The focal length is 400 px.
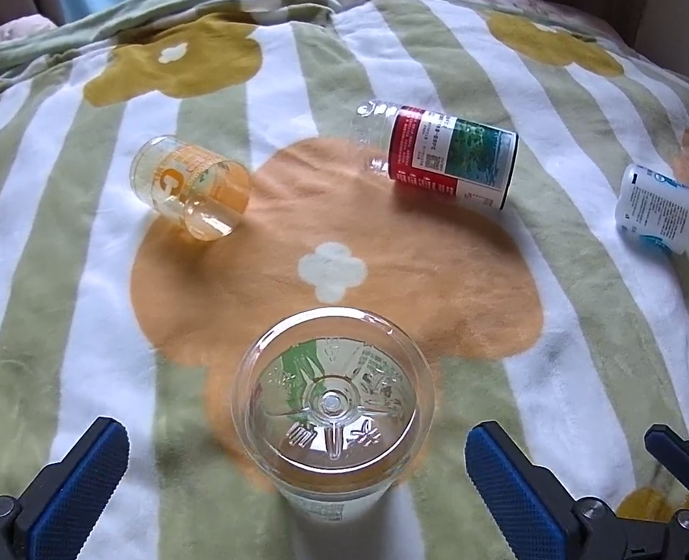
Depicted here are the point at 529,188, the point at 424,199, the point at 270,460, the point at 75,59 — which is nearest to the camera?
the point at 270,460

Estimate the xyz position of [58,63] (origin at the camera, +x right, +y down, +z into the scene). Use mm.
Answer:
(-444, -366, 457)

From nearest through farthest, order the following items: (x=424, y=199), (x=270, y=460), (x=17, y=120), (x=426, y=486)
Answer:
1. (x=270, y=460)
2. (x=426, y=486)
3. (x=424, y=199)
4. (x=17, y=120)

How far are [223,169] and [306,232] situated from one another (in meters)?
0.074

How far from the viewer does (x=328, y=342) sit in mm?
132

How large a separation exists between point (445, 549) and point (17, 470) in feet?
0.817

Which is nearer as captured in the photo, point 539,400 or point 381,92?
point 539,400

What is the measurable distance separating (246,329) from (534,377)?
0.180 m

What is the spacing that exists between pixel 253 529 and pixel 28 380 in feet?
0.588

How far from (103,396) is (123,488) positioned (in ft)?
0.193

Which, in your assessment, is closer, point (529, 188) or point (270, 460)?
point (270, 460)

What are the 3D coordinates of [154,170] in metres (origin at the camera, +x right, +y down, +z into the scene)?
(-0.130, -0.078, 0.250)

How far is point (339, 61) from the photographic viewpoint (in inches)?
17.12

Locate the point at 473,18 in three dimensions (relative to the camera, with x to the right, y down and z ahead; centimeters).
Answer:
(20.0, -38.7, 48.2)

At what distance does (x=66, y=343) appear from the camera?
0.220m

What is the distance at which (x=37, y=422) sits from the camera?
0.601ft

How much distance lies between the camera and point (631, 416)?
0.200 metres

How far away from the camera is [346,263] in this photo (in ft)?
0.888

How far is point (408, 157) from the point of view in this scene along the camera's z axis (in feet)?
0.909

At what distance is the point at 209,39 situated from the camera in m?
0.450

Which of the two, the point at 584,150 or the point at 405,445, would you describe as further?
the point at 584,150

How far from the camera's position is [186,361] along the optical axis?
222 mm

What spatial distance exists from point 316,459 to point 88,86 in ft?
1.766
